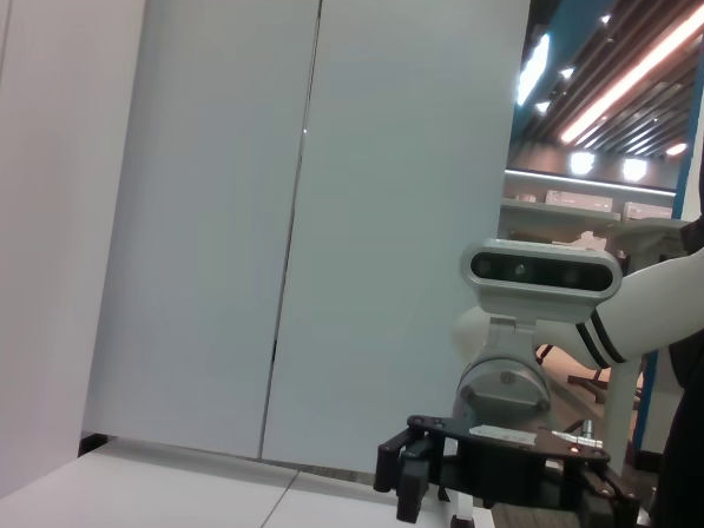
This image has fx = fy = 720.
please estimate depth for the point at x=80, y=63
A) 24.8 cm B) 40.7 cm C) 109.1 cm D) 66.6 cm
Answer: C
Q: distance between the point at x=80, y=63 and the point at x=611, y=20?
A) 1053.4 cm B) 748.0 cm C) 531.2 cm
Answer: C
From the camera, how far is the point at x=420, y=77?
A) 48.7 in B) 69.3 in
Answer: A
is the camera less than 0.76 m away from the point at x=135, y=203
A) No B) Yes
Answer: A
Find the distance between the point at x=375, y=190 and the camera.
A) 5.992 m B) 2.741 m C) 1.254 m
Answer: C
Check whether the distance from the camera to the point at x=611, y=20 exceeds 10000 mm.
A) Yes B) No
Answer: B
